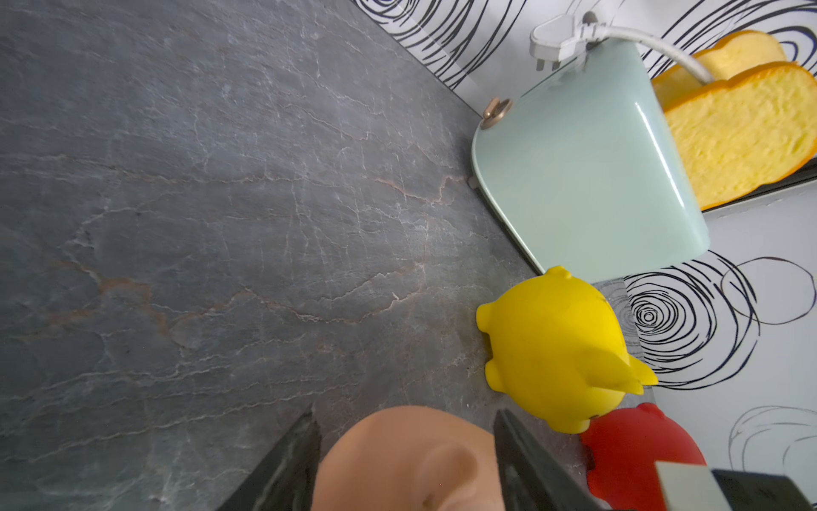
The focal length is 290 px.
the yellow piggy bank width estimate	11.0 cm
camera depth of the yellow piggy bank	20.8 cm
